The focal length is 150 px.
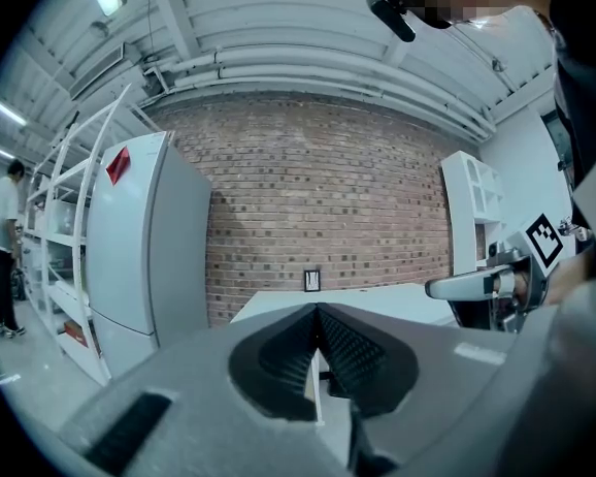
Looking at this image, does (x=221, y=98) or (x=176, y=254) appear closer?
(x=176, y=254)

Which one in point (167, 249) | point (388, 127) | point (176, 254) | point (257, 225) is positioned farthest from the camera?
point (388, 127)

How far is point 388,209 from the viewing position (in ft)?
3.69

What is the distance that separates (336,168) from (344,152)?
18.3cm

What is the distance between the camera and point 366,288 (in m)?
1.06

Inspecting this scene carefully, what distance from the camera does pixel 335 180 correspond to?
1119 mm

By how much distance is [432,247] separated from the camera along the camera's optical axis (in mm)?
1125

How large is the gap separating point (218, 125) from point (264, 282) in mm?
1373

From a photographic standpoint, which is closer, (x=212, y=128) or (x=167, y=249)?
(x=167, y=249)

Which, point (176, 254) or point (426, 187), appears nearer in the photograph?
point (176, 254)

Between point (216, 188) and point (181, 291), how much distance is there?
2.459 feet

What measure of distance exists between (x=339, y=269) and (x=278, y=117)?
1363 mm

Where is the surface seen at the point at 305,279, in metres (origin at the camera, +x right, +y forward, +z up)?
(0.051, 1.056, -0.281)

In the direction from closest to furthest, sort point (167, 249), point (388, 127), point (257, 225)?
point (167, 249), point (257, 225), point (388, 127)

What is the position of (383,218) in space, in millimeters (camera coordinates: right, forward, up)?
(672, 1119, 155)

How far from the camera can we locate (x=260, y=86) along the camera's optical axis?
3.624ft

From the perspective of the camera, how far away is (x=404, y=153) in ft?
3.81

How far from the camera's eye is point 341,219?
1.11 meters

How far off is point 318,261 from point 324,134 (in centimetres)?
104.0

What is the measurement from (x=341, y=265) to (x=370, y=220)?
0.42 meters

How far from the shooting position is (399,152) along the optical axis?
115.9 centimetres

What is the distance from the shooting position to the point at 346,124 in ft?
3.78

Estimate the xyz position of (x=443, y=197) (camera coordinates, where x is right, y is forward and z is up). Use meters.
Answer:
(1.468, 1.158, 0.394)
